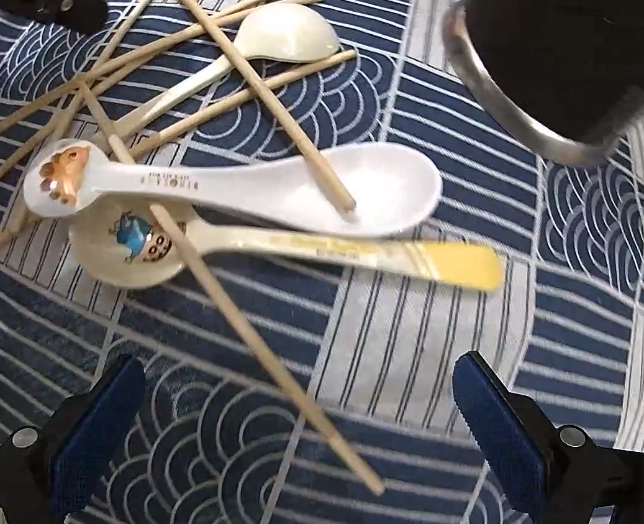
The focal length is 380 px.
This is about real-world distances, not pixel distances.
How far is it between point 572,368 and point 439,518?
3.18 inches

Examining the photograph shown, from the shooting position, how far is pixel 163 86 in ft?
0.474

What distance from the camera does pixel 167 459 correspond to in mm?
114

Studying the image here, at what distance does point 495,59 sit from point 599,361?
0.463 feet

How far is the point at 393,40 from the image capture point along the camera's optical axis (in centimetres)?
16.0

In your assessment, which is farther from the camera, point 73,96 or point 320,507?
point 73,96

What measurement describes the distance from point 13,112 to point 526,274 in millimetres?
249

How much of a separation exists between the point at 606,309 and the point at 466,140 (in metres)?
0.101

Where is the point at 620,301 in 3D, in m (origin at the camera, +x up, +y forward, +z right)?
(-0.020, 0.141, 0.143)

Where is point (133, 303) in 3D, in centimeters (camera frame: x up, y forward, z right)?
(-1.5, 12.5, -6.7)

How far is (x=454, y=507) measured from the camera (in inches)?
4.63

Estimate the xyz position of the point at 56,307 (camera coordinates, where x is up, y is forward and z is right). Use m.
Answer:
(-0.018, 0.121, -0.101)

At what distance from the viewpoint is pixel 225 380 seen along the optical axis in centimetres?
12.2

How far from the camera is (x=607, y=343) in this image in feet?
0.447

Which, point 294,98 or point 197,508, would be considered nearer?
point 197,508

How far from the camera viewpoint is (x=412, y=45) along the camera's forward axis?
160mm

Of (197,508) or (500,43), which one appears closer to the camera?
(197,508)

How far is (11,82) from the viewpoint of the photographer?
0.141m

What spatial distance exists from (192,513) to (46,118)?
0.598 ft

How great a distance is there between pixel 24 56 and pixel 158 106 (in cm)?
11.5

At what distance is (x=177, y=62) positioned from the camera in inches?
5.82
